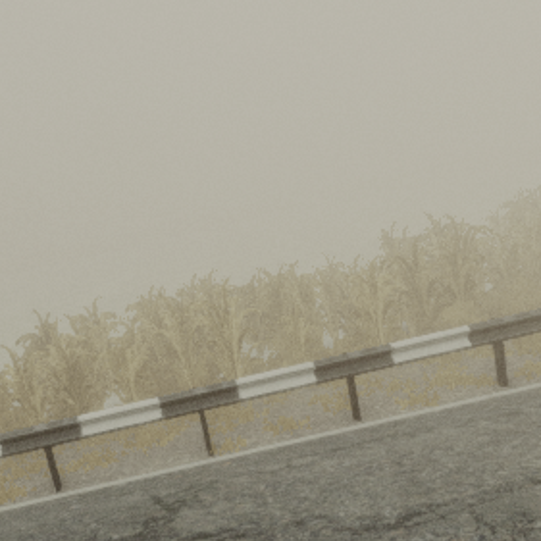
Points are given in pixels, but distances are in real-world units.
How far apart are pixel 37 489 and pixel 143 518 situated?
2415mm

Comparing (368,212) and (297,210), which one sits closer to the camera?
(368,212)

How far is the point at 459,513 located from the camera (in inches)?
210

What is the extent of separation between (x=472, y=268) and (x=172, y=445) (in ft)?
21.0

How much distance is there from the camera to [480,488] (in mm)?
5703

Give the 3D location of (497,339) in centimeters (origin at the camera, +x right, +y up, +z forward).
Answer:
(280, -94, 831)

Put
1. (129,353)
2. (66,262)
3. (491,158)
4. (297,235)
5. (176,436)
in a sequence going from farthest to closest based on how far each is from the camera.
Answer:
(491,158)
(66,262)
(297,235)
(129,353)
(176,436)

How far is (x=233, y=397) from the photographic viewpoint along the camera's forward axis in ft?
25.0

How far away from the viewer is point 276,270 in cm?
2787

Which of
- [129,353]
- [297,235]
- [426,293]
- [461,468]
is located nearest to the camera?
[461,468]

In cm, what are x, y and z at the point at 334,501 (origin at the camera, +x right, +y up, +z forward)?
(57, -222, 583)

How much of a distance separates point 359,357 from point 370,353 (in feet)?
0.50

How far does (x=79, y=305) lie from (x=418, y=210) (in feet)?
78.6

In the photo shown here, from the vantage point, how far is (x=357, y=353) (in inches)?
313

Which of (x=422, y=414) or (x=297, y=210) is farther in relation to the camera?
(x=297, y=210)

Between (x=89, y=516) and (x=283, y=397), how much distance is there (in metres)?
4.11

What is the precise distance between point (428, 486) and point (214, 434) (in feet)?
11.6

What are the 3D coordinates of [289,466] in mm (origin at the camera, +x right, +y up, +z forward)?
(182, -2217, 6795)

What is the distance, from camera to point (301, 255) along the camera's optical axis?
1259 inches

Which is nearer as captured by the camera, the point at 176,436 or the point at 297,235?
the point at 176,436
